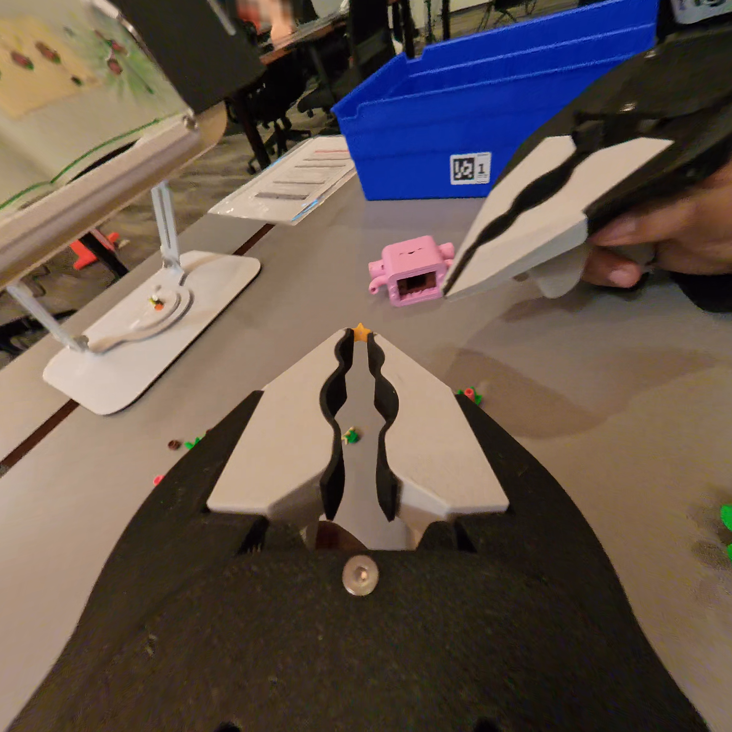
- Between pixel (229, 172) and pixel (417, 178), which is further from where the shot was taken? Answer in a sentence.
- Comparing pixel (229, 172) and pixel (417, 178), the more distant object is pixel (229, 172).
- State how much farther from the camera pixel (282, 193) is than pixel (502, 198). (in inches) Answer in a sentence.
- Compared with pixel (502, 198), pixel (282, 193) is farther from the lens by 12.9 inches.
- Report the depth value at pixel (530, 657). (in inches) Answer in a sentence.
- Measured from the camera, pixel (530, 657) is 1.6 inches away.
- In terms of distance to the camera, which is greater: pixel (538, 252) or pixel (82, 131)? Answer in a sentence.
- Between pixel (538, 252) and pixel (82, 131), the one lying at greater depth is pixel (82, 131).
